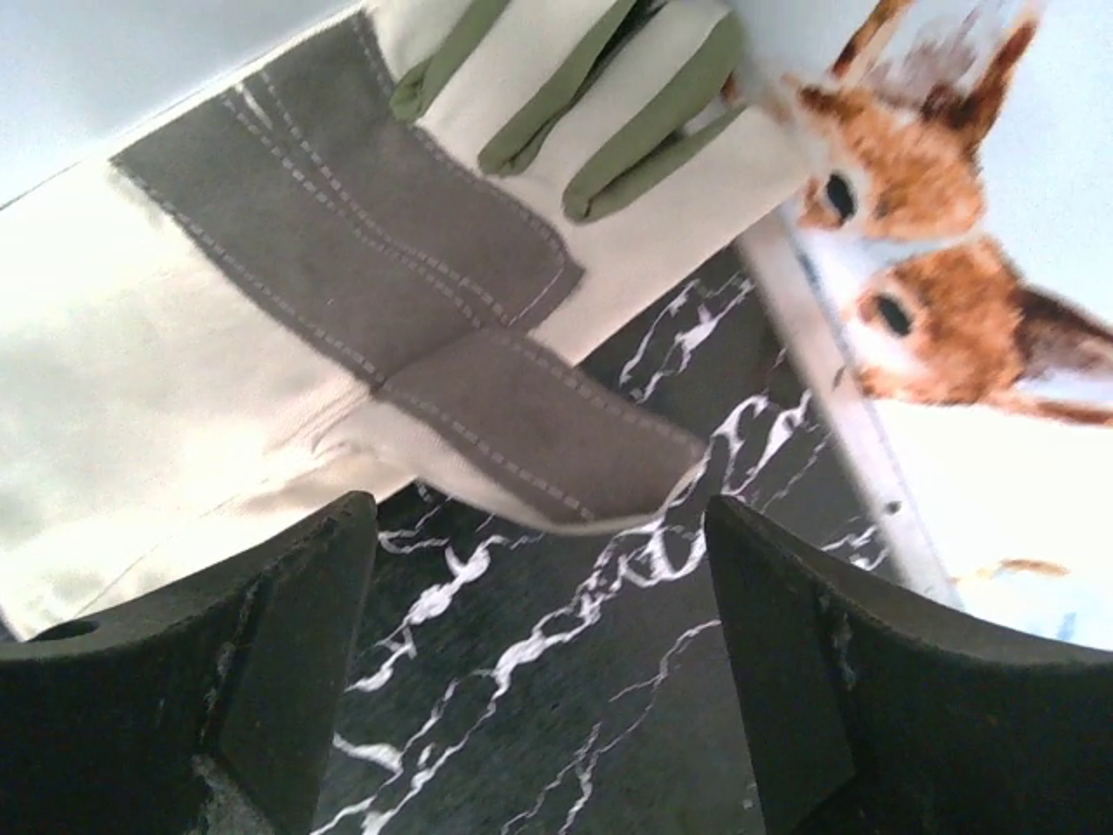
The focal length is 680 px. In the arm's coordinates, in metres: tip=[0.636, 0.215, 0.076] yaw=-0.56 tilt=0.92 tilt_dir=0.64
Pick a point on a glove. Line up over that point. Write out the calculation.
Glove: pixel (341, 277)
Where the gripper would land: (539, 509)
Offset right in the image ≈ -0.033 m
Offset up in the image ≈ 0.057 m
Image right, in the arm's axes = (cos(yaw), sin(yaw)) = (cos(-0.56), sin(-0.56)) = (0.847, -0.531)
Image up, in the arm's axes = (-sin(yaw), cos(yaw)) = (0.531, 0.847)
Move = offset right × image right + offset up × image up = -0.033 × (0.847, -0.531) + 0.057 × (0.531, 0.847) = (0.002, 0.066) m
New position = tip + move = (0.636, 0.215) + (0.002, 0.066) = (0.638, 0.281) m
Distance to move = √(0.002² + 0.066²) = 0.066 m
Lined up before moving (within 0.02 m)? 0.066 ≥ 0.02, so no
